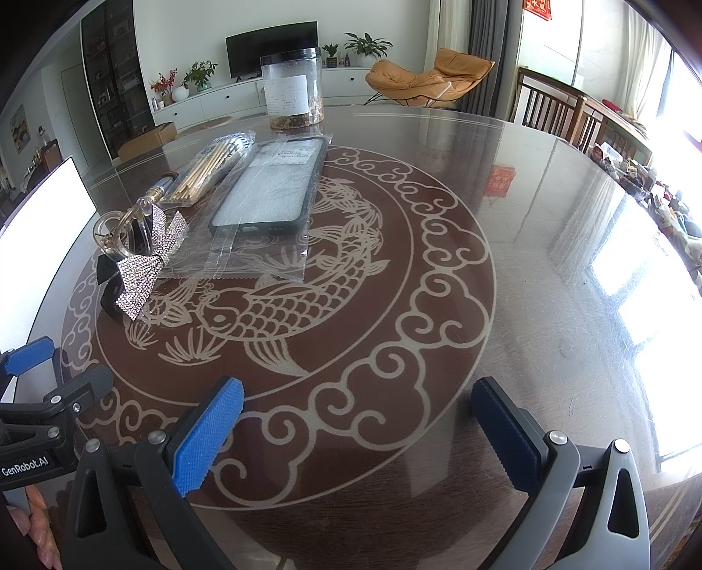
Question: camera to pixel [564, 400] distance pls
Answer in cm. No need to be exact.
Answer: The depth is 10 cm.

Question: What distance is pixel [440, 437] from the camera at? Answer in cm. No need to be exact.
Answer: Pixel [440, 437] sits about 10 cm away.

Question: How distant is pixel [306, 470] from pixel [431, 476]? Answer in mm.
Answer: About 52 mm, straight-line.

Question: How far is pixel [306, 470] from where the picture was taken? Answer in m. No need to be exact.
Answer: It's roughly 0.09 m from the lens.

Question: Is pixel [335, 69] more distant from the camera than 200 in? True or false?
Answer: False

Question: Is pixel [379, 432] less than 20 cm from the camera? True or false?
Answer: True

